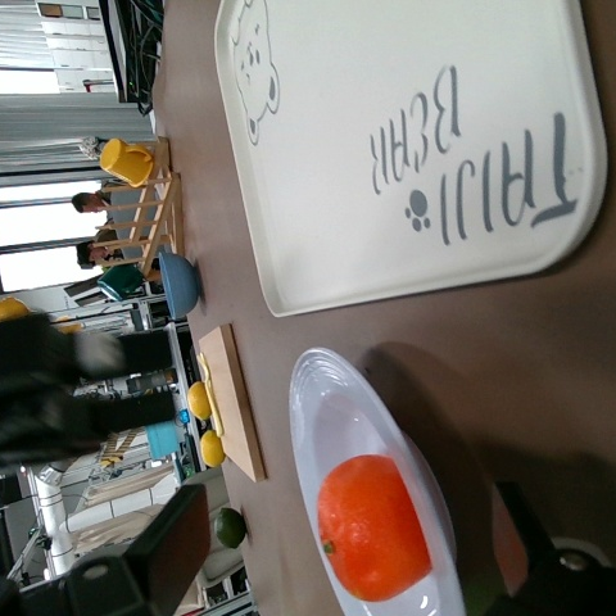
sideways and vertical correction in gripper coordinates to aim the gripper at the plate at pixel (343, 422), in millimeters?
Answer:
Move 15 mm to the left and 36 mm down.
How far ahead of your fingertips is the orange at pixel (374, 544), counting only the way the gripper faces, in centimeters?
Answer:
Around 7.7 cm forward.
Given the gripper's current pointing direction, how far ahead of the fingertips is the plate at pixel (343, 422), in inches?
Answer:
About 6.7 in, forward only.
